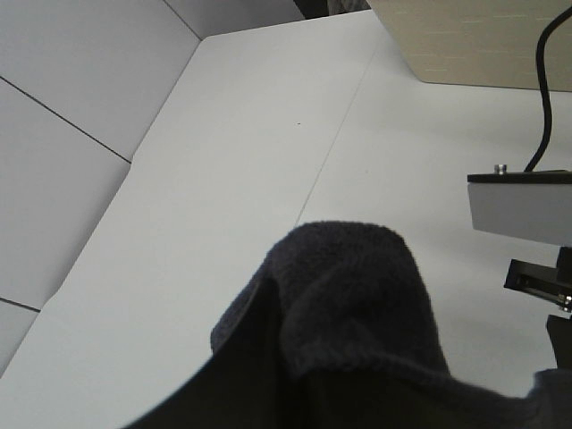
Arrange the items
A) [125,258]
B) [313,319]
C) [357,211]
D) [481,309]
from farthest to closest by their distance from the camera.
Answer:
[125,258], [357,211], [481,309], [313,319]

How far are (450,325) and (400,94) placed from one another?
15.13 inches

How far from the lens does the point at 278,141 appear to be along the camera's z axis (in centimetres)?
85.2

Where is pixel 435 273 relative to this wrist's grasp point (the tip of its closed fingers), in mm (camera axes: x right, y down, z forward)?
(188, 66, 430)

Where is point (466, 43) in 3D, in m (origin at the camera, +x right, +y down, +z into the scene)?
(0.241, -0.201, 0.589)

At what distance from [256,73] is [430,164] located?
20.76 inches

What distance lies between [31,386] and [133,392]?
0.33 meters

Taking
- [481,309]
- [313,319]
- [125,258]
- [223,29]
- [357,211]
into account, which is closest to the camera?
[313,319]

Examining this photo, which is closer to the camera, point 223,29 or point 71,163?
point 71,163

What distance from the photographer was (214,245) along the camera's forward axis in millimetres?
809

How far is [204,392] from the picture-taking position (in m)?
0.07

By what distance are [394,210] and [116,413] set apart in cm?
56.8

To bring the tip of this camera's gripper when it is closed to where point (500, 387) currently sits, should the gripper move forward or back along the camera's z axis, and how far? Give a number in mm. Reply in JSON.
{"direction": "forward", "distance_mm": 335}

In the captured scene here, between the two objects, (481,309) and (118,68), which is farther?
(118,68)

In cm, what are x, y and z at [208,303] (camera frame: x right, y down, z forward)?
(-12.7, 18.3, 74.5)

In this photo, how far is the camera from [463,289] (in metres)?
0.52

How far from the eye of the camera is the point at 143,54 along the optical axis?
3.840ft

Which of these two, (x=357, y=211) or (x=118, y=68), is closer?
(x=357, y=211)

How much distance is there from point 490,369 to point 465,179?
240 millimetres

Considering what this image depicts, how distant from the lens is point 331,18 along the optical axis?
0.95 meters

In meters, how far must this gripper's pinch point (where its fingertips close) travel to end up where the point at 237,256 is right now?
0.65

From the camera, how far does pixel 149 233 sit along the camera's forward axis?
0.94 metres

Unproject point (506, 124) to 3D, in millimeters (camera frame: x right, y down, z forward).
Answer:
(297, -94, 596)

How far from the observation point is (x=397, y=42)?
662 mm

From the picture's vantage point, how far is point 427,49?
64.1cm

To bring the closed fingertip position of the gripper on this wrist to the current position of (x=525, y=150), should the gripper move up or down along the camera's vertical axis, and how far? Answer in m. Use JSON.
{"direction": "up", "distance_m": 0.088}

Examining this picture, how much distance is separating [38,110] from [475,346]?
0.98 m
